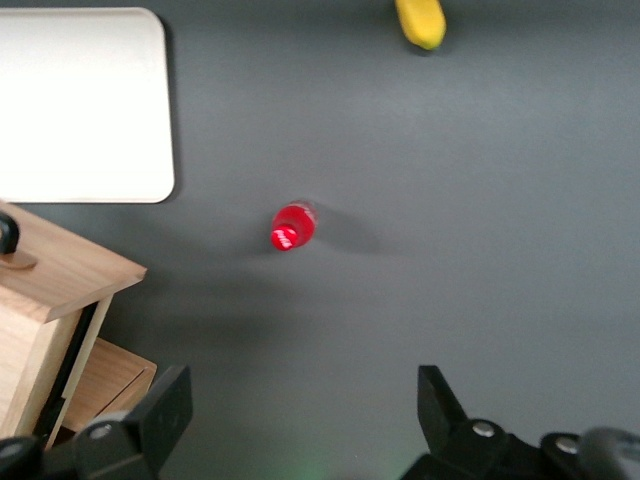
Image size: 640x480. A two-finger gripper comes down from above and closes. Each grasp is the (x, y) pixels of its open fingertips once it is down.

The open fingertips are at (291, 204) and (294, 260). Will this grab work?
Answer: Yes

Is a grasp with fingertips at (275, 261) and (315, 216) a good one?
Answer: Yes

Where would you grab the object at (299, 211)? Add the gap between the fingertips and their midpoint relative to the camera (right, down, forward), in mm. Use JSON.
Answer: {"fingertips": [[257, 225], [321, 235]], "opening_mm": 71, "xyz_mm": [-39, -11, 430]}

